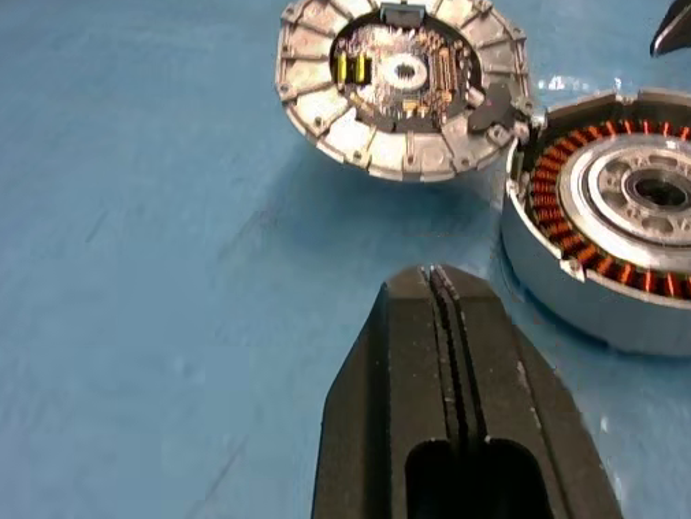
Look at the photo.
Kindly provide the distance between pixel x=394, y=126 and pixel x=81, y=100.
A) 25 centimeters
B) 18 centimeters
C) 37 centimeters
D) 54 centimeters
B
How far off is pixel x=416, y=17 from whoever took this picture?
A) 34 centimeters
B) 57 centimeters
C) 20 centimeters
C
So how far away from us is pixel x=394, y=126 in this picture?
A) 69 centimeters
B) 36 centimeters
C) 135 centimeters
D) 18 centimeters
D
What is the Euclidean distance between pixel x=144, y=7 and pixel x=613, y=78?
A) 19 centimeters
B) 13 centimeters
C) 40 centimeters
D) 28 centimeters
D
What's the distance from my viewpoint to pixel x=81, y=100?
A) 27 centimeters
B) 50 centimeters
A
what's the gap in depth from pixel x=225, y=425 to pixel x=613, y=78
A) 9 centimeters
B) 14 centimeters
A
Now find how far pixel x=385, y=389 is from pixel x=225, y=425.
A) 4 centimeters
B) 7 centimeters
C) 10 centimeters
C
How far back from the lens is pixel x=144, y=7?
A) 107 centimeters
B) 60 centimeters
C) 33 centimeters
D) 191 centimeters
C
